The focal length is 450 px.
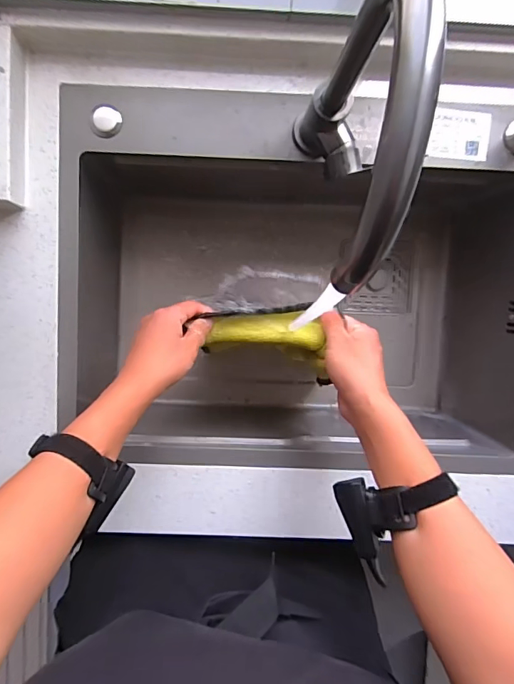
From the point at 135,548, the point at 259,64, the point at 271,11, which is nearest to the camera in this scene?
the point at 271,11

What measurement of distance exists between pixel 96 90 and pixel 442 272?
1.935 ft

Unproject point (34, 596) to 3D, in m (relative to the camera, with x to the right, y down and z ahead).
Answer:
(-0.165, 0.188, 0.329)

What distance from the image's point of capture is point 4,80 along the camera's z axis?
461mm

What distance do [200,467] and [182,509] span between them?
0.190ft

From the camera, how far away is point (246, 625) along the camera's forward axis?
1.320 feet

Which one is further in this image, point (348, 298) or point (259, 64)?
point (348, 298)

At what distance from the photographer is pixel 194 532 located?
0.569 m

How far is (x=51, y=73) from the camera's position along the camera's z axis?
49.9cm

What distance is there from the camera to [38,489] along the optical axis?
0.351m

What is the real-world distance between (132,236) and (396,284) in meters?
0.456

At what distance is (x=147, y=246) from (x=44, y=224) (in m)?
0.242

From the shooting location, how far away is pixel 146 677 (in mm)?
281

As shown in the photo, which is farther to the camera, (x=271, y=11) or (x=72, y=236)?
(x=72, y=236)

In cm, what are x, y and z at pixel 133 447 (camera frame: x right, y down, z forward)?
(-14.9, 12.6, 53.6)

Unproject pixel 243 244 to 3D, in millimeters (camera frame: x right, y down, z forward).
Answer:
(-23, -163, 743)

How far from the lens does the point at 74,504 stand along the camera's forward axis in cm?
36.7

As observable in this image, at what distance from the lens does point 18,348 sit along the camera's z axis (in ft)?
1.710

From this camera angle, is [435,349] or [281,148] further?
[435,349]

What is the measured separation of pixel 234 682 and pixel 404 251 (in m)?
0.670

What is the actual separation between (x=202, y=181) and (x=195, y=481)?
17.30 inches

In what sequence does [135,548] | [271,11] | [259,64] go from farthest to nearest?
[135,548] > [259,64] > [271,11]

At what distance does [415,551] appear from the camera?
38.4 cm
